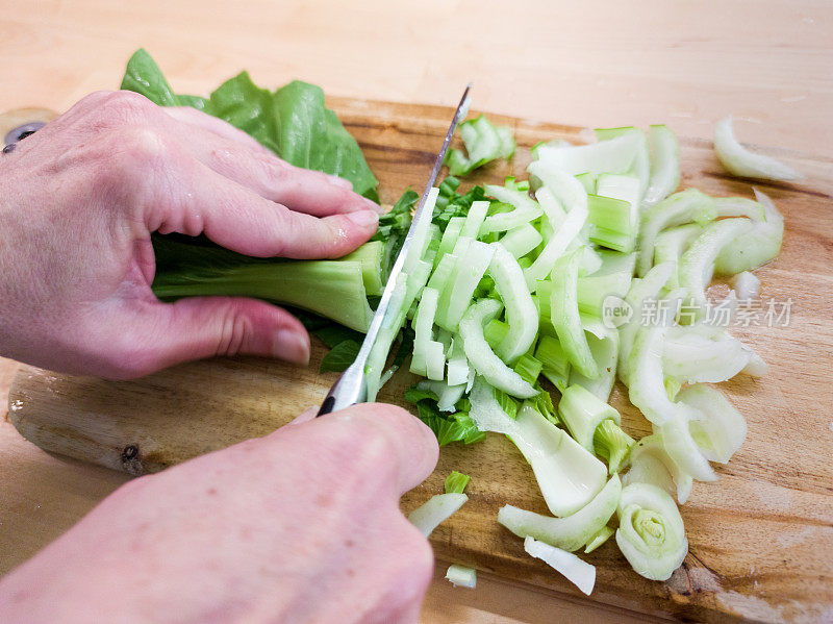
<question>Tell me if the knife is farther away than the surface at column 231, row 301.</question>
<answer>No.</answer>
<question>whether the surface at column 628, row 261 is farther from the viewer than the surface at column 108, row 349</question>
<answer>Yes.</answer>
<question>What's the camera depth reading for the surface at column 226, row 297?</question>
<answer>35.4 cm.</answer>
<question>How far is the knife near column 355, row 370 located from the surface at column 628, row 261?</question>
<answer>17.7 cm.</answer>
